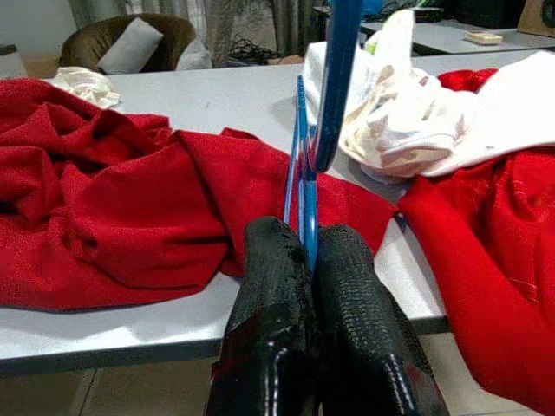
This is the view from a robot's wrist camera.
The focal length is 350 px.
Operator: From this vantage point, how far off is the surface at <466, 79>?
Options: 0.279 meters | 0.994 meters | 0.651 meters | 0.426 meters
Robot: 0.426 meters
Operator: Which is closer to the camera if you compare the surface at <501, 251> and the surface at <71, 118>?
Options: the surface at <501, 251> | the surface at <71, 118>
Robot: the surface at <501, 251>
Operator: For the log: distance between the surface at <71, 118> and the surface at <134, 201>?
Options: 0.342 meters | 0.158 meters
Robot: 0.158 meters
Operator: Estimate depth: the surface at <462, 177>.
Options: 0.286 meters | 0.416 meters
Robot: 0.286 meters
